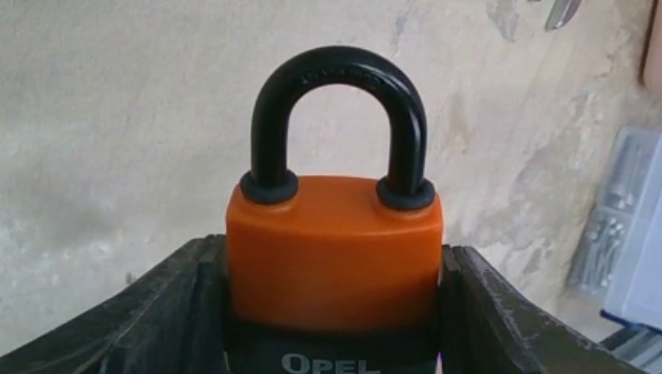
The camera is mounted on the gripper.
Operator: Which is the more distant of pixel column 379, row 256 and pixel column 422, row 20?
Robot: pixel column 422, row 20
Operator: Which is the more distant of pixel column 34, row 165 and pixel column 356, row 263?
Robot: pixel column 34, row 165
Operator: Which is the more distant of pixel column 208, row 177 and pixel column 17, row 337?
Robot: pixel column 208, row 177
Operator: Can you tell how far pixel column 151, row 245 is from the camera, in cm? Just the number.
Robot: 23.2
